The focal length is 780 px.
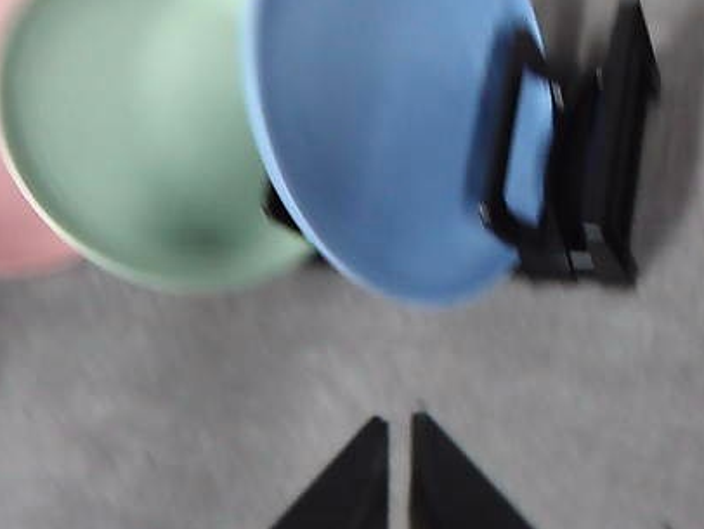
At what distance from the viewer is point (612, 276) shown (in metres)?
0.363

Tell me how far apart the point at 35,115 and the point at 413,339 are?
21.9 cm

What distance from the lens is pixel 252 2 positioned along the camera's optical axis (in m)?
0.288

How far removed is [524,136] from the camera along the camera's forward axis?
38.3cm

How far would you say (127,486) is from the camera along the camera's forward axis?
47.1 cm

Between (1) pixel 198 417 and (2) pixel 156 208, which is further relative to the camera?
(1) pixel 198 417

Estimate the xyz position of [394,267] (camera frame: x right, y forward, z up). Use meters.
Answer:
(0.019, 0.342, -0.002)

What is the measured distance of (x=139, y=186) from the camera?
42.0 centimetres

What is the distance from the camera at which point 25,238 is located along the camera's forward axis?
48.6cm

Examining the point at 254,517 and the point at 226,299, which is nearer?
the point at 254,517

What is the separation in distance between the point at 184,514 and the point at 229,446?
0.044m

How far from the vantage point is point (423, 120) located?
1.210 ft

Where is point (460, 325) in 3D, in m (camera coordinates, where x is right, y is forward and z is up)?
(0.057, 0.409, -0.032)

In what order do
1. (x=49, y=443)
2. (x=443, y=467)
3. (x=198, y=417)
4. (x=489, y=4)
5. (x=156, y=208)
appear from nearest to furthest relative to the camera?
(x=443, y=467) < (x=489, y=4) < (x=156, y=208) < (x=198, y=417) < (x=49, y=443)

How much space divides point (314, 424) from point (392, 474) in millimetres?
53

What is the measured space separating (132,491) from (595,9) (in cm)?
38.4

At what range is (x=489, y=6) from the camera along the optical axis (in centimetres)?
37.7

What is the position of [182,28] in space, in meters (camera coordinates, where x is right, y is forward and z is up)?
(-0.095, 0.449, 0.134)

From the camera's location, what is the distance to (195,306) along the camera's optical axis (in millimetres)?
493

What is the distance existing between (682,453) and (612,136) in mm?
144

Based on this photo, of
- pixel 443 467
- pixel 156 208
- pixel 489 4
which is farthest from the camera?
pixel 156 208

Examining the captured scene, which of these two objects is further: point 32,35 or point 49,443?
point 49,443
